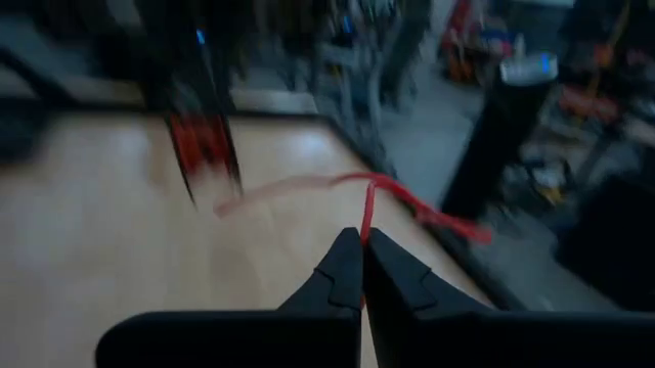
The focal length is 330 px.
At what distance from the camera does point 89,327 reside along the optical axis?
0.890ft

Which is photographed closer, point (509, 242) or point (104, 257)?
point (104, 257)

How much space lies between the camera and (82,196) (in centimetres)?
40.6

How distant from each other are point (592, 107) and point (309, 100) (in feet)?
7.44

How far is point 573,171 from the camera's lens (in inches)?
96.02

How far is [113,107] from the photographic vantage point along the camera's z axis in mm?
611

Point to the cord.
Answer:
(365, 210)

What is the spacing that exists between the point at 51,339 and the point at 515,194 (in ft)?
8.76

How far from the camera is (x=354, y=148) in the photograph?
2.209ft

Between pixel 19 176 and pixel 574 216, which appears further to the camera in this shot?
pixel 574 216

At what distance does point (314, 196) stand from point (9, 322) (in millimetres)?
353

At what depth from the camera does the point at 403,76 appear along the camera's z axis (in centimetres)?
207.9

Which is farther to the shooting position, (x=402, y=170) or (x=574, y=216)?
(x=402, y=170)

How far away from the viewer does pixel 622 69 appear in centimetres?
195.1

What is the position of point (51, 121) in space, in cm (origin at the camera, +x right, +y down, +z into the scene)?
(-45.4, -10.5, 53.6)

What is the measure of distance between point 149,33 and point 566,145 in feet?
10.93

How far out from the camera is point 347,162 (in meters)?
0.64

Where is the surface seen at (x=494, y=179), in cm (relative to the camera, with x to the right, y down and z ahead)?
(48.1, -1.7, 96.8)
